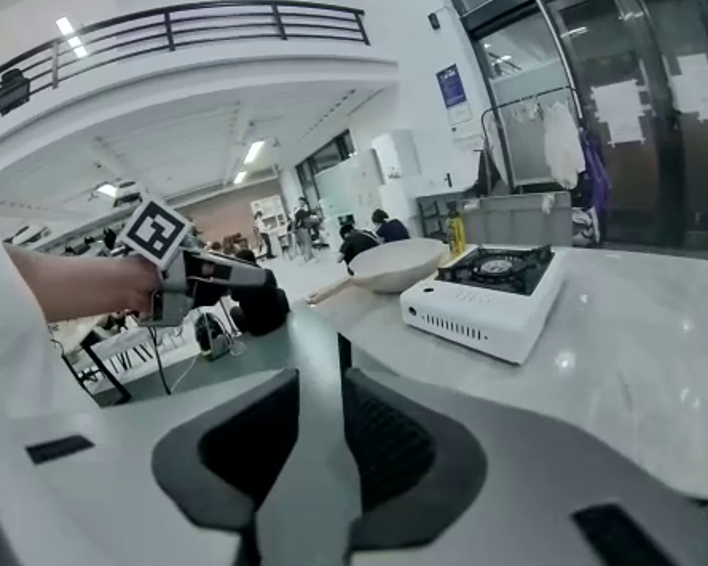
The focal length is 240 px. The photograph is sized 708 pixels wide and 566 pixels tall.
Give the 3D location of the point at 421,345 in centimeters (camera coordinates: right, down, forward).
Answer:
(13.7, 12.6, 48.5)

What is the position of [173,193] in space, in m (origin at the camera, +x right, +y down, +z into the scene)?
(-4.004, -1.933, 4.224)

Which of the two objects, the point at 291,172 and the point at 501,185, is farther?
the point at 291,172

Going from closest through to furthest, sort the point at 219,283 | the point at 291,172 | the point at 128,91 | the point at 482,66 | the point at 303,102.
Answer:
the point at 219,283, the point at 128,91, the point at 482,66, the point at 303,102, the point at 291,172

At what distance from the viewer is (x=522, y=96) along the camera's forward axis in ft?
6.427

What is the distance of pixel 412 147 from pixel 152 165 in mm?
4356

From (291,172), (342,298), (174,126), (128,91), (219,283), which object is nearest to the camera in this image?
(219,283)

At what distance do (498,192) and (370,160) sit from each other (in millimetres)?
1823

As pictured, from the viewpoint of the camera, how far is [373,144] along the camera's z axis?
320.3cm

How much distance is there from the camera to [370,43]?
8.330 feet

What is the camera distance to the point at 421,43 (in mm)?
2126

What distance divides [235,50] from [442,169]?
279.2 centimetres

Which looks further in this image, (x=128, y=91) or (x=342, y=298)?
(x=128, y=91)

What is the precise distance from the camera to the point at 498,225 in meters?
2.262

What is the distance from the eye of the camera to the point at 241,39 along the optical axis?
5.483 ft

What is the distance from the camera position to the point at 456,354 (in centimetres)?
43.3

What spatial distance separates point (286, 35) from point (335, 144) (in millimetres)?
2796

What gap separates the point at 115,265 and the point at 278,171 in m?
5.434

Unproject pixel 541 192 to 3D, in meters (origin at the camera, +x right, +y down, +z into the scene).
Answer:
(2.188, -0.971, 2.345)

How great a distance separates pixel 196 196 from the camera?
14.648 feet

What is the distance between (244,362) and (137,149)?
3.412 meters

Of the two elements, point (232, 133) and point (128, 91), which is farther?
point (232, 133)

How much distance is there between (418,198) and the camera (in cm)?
314.6
